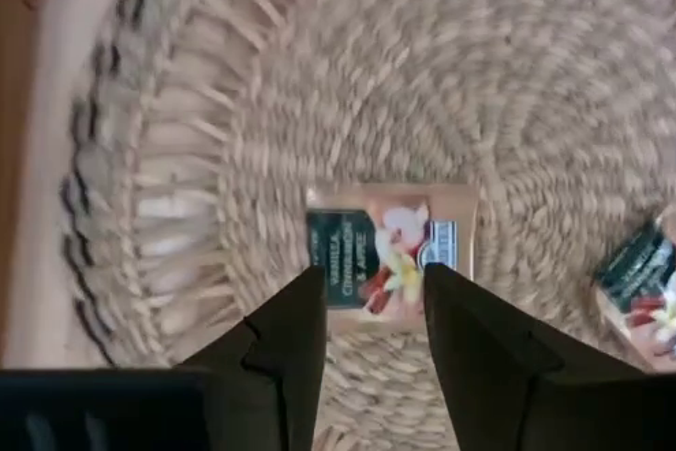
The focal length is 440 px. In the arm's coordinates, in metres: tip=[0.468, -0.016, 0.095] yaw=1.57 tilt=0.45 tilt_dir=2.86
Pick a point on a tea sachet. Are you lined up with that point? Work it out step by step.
Tea sachet: pixel (387, 249)
Going straight down, the gripper lands at: (338, 271)
Error right in the image ≈ 0.021 m
Error up in the image ≈ 0.010 m
Image right, in the arm's axes = (cos(yaw), sin(yaw)) = (cos(1.57), sin(1.57)) = (0.001, 1.000)
Image up, in the arm's axes = (-sin(yaw), cos(yaw)) = (-1.000, 0.001)
Move = error right * image right + error up * image up = 0.021 * (0.001, 1.000) + 0.010 * (-1.000, 0.001) = (-0.010, 0.021) m
Goal = tip + move = (0.468, -0.016) + (-0.010, 0.021) = (0.458, 0.005) m
Distance to move = sqrt((-0.010)^2 + 0.021^2) = 0.023 m
Lined up (within 0.02 m)? 0.023 >= 0.02, so no
